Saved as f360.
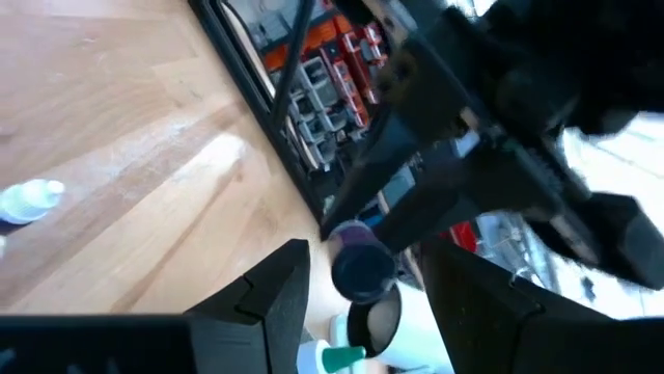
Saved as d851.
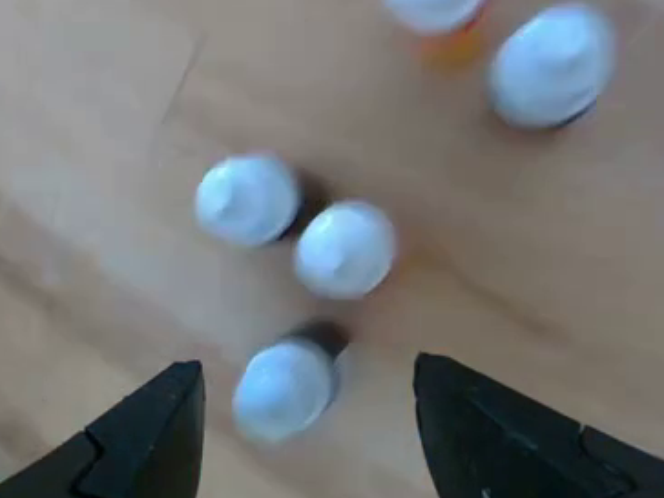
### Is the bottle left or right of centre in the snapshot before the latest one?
left

